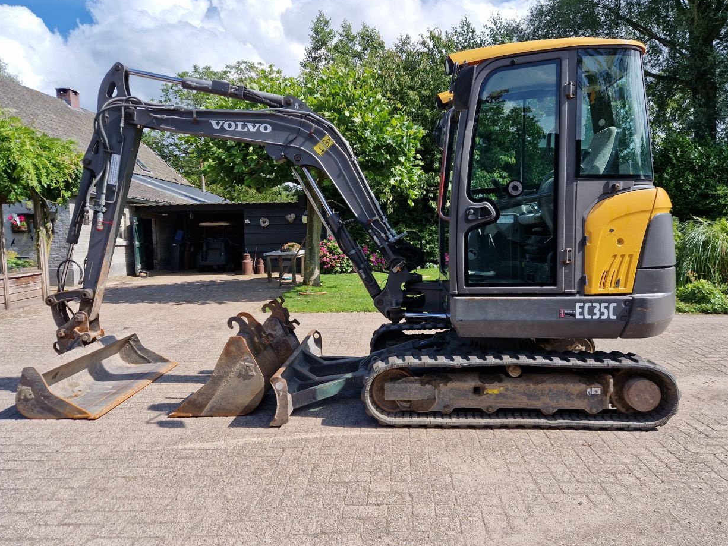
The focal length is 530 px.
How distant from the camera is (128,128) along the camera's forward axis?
521 centimetres

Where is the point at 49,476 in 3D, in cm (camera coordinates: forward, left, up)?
(372, 220, -143)

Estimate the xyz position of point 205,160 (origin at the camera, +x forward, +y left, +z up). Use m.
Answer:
(12.07, 3.59, 2.55)

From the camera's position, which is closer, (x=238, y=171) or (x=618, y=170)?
(x=618, y=170)

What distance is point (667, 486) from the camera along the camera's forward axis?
11.3 ft

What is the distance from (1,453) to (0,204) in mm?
8569

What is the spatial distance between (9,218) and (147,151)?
16294mm

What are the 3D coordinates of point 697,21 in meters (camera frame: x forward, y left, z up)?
(16.63, -10.43, 7.87)

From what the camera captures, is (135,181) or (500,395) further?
(135,181)

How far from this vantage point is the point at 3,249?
10782 mm

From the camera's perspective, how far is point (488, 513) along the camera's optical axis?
10.4 ft

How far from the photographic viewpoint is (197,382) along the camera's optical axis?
19.5 feet

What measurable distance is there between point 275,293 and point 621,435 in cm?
1002

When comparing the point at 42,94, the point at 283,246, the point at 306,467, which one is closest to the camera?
the point at 306,467

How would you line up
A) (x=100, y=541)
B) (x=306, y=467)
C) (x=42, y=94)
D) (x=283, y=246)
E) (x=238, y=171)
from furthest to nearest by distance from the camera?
(x=42, y=94) > (x=283, y=246) > (x=238, y=171) > (x=306, y=467) > (x=100, y=541)

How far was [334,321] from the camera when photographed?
953cm

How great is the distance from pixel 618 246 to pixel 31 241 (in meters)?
12.5

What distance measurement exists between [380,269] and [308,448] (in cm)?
240

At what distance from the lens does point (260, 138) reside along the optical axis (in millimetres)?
5101

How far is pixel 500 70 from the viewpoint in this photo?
4148mm

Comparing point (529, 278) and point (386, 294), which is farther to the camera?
point (386, 294)

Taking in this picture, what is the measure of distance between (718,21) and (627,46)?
16.8 m

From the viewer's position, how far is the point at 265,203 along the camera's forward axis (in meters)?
19.2
